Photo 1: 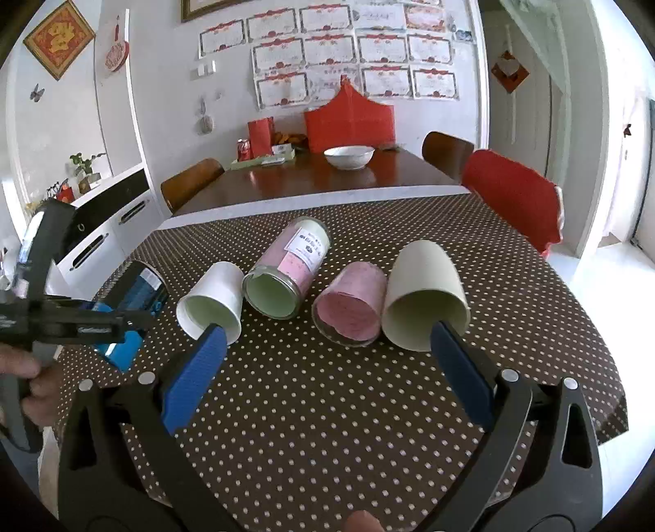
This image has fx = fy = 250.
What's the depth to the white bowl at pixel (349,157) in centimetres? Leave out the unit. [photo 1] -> 75.2
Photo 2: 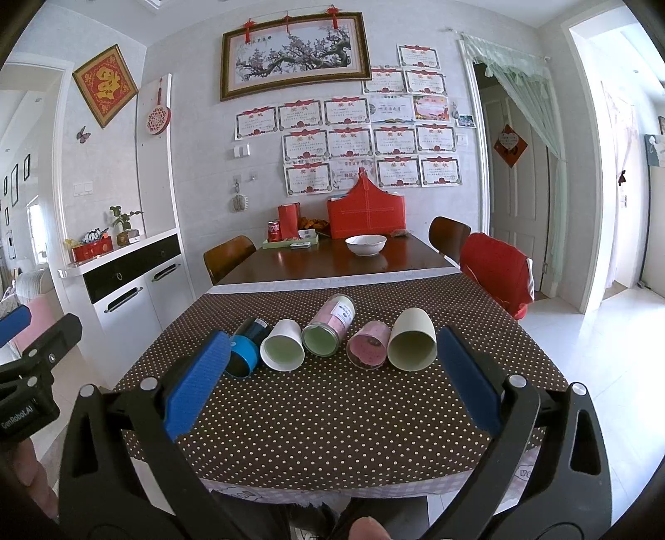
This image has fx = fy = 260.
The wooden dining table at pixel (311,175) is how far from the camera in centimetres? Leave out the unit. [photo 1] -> 77.8
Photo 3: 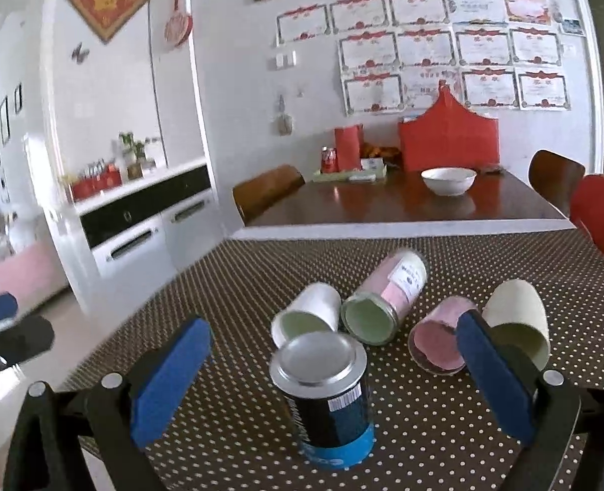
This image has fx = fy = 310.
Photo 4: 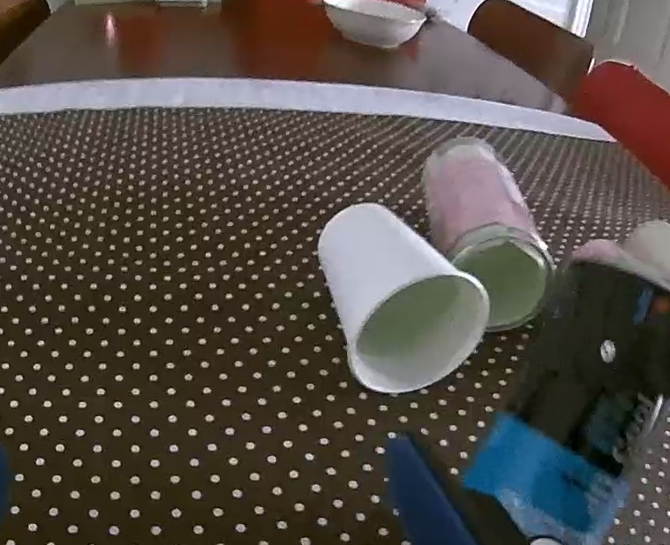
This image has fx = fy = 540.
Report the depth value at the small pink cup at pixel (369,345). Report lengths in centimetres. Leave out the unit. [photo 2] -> 41.8
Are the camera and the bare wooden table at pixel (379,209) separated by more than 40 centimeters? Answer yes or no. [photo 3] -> yes
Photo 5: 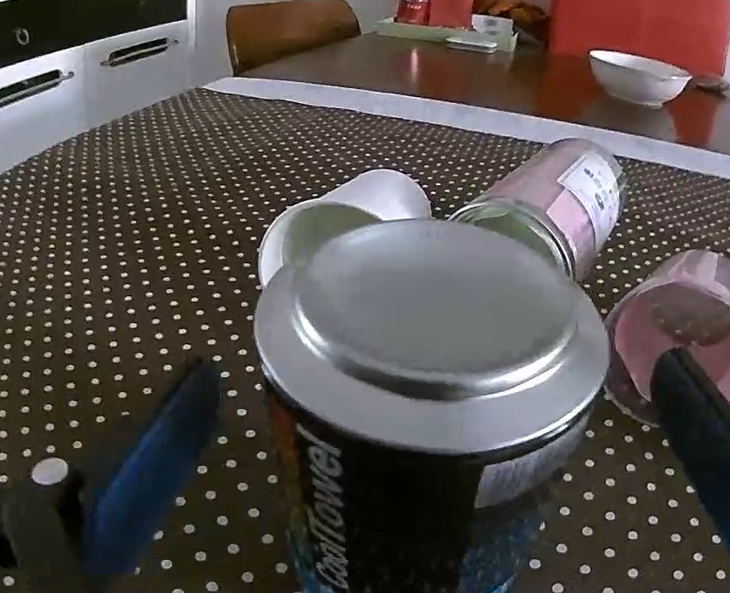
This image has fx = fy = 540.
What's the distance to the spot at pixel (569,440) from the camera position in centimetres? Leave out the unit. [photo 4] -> 16.6
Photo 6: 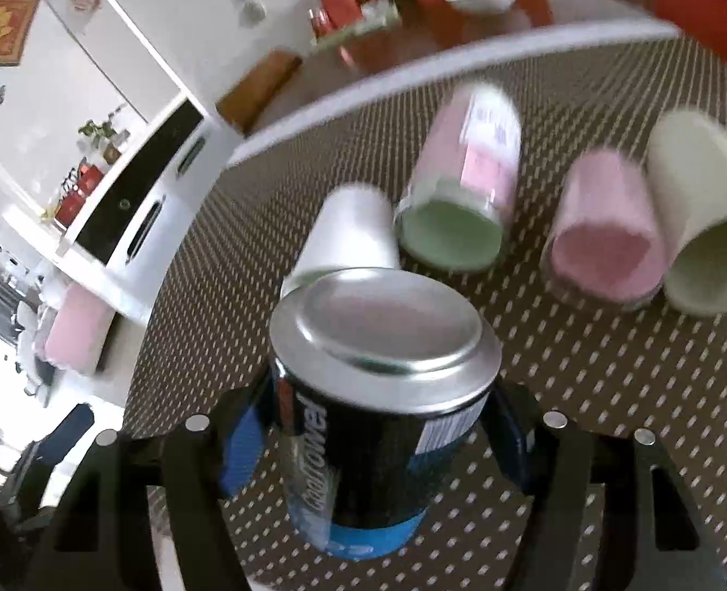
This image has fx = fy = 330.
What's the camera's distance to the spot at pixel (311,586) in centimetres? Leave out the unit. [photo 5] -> 12.5
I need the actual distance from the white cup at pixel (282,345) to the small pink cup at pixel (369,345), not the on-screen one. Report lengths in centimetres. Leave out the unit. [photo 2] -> 14.9
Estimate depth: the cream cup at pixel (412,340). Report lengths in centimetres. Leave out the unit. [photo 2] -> 41.2
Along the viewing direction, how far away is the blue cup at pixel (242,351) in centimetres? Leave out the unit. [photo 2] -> 37.7
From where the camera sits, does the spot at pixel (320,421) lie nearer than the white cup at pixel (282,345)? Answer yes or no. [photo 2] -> yes
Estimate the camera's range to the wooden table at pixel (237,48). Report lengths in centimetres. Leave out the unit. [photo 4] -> 70.3
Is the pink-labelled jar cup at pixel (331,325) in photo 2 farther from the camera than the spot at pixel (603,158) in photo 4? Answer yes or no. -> no
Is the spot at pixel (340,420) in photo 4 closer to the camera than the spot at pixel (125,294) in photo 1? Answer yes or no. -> no
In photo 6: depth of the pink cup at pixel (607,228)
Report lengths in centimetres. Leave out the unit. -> 11.2
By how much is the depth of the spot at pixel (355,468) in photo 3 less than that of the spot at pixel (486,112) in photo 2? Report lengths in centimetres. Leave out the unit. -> 176.5
